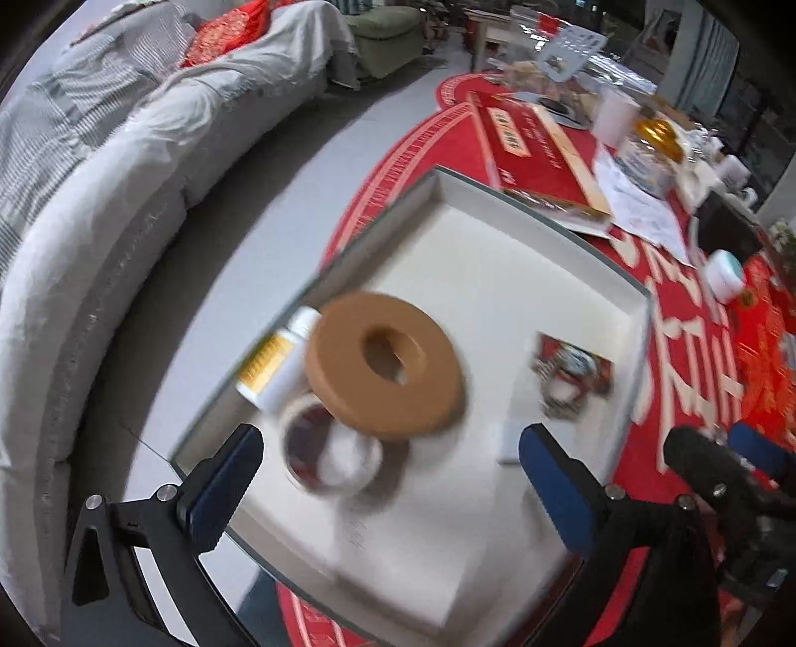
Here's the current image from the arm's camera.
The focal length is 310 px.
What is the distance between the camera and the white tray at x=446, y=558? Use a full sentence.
Relative to the camera, the white tray at x=446, y=558 sits at a depth of 13.9 centimetres.
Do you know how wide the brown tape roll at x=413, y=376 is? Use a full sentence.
The width of the brown tape roll at x=413, y=376 is 8.2 centimetres.
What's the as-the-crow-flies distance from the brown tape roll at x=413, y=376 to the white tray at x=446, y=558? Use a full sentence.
The segment joining the brown tape roll at x=413, y=376 and the white tray at x=446, y=558 has a length of 10.8 centimetres.
